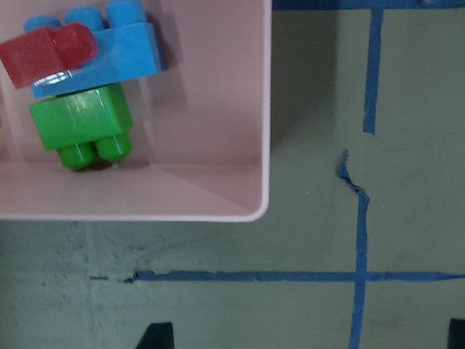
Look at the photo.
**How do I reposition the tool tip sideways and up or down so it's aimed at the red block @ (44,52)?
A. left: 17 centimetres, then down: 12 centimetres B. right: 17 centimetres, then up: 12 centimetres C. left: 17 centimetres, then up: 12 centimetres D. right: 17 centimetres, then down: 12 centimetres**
C. left: 17 centimetres, then up: 12 centimetres

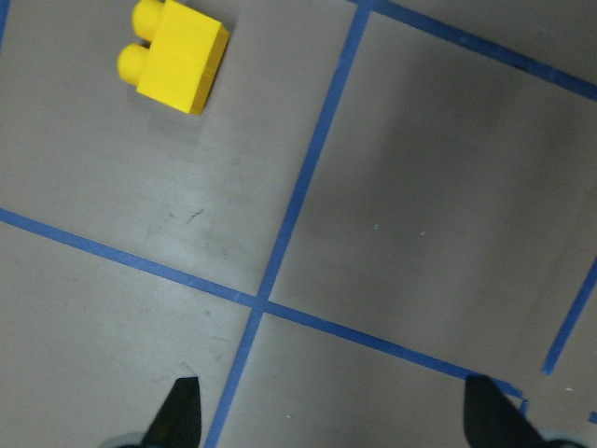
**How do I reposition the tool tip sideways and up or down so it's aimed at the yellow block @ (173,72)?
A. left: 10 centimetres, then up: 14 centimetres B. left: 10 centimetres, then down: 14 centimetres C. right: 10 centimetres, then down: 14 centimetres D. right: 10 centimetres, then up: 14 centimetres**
A. left: 10 centimetres, then up: 14 centimetres

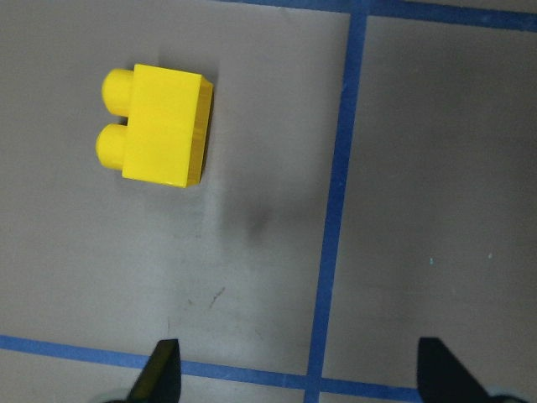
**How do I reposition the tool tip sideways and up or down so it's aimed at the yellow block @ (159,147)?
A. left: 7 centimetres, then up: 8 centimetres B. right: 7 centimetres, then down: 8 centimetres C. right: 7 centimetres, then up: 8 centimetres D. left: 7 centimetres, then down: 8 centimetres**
A. left: 7 centimetres, then up: 8 centimetres

